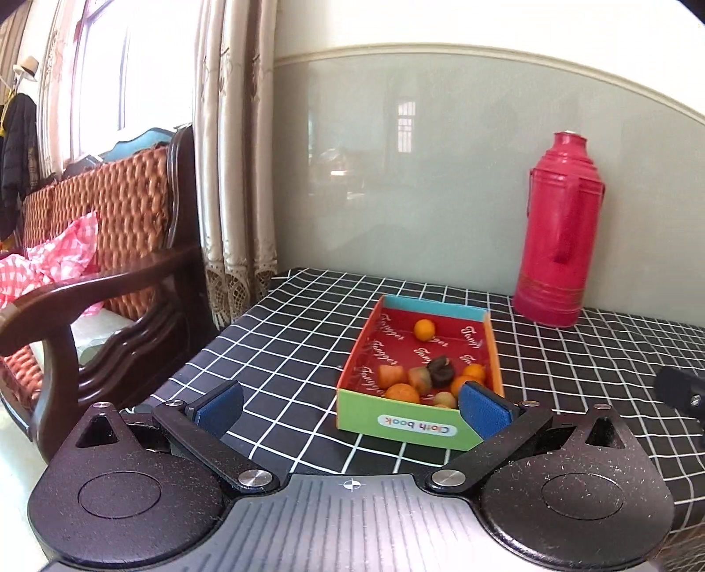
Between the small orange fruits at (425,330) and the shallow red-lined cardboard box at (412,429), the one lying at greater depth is the small orange fruits.
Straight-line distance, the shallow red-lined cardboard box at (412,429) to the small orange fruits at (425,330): 20.5 cm.
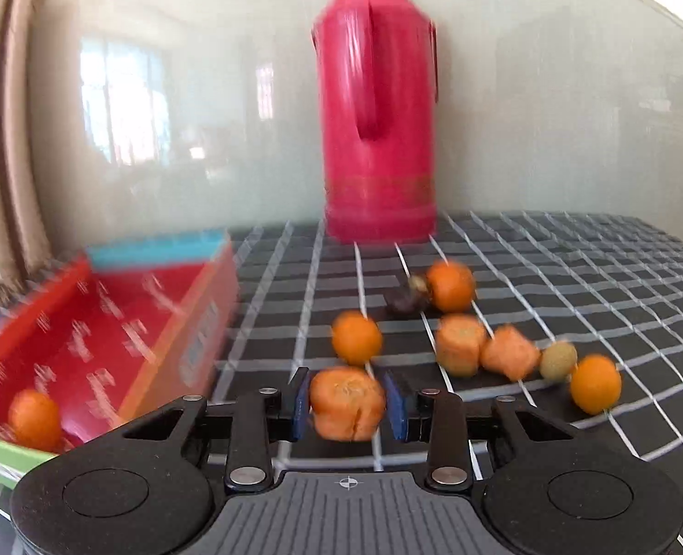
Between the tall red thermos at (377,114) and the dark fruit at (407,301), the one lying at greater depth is the tall red thermos.
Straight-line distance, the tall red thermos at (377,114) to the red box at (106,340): 33.8 cm.
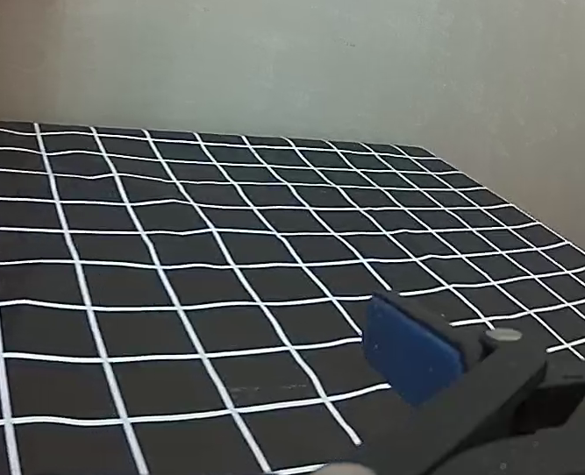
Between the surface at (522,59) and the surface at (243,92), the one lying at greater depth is the surface at (522,59).
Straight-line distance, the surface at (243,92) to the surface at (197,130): 5.5 cm.
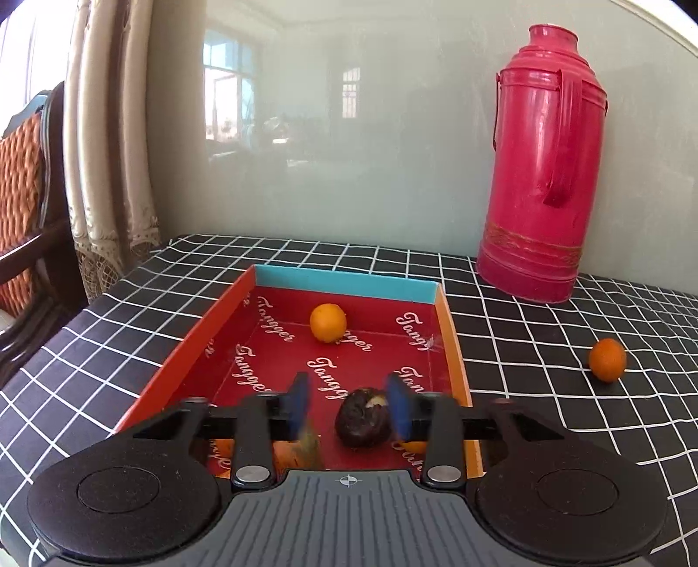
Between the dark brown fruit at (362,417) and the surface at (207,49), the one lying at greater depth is the surface at (207,49).
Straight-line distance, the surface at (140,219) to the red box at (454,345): 54.8 cm.
